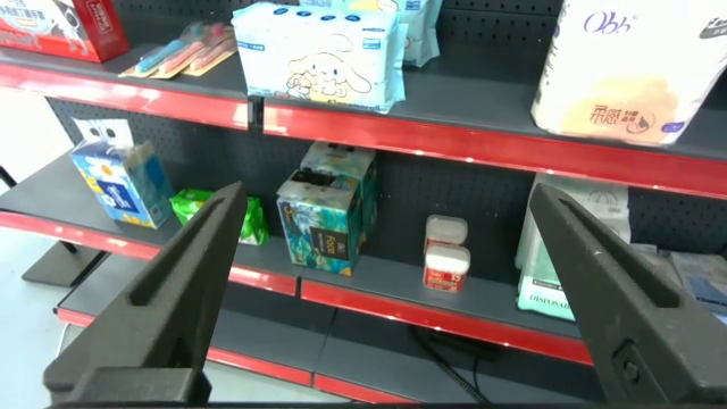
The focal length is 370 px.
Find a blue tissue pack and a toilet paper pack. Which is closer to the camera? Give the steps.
Blue tissue pack: at (322, 55), depth: about 43.6 cm
Toilet paper pack: at (637, 56), depth: about 36.6 cm
Compare the depths: 36.6 < 43.6
Closer: toilet paper pack
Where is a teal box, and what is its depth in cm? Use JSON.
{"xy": [319, 202], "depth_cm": 65.5}
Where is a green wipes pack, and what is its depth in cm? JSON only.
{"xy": [187, 202], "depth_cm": 77.3}
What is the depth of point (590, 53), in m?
0.376
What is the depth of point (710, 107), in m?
0.469
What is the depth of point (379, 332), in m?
1.047
